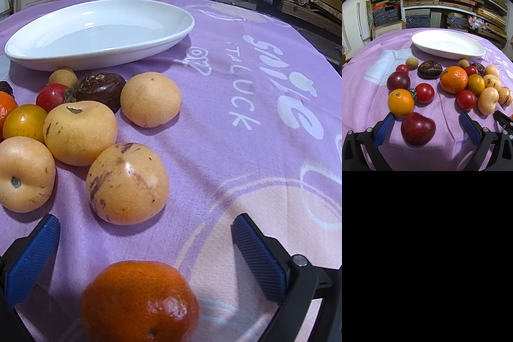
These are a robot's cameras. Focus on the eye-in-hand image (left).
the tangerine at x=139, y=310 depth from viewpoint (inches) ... 2.2
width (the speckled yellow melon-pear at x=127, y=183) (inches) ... 1.6
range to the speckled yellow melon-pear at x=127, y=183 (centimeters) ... 9.4
